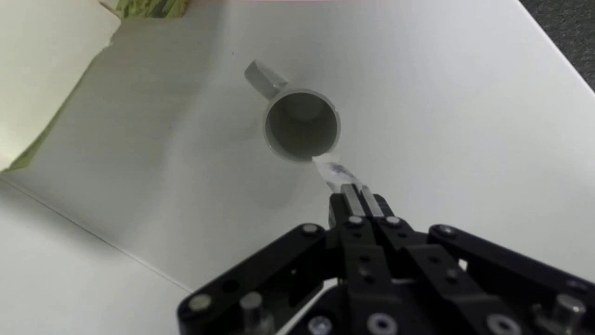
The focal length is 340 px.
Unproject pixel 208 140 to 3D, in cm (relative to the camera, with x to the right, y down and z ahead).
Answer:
(-11.1, -3.5, 41.6)

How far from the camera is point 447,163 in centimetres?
41.3

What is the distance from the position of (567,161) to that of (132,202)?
55.0 cm

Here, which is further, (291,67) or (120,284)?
(120,284)

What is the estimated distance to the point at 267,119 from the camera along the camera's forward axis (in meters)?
0.30

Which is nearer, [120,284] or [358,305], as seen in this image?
[358,305]

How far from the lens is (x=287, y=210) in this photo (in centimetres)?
45.6

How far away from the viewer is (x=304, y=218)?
0.46 m

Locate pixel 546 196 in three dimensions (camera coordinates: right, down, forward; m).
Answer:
(0.308, 0.034, 0.425)

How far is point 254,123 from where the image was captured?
40.4 cm

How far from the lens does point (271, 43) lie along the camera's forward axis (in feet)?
1.19

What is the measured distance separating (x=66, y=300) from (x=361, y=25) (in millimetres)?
610

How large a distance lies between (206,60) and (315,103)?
0.421ft

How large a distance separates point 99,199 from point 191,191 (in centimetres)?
13.1

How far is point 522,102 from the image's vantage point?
1.231 ft

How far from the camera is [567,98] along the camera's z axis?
1.215 ft

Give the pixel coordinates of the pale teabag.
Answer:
(335, 172)

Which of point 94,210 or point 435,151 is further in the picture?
point 94,210
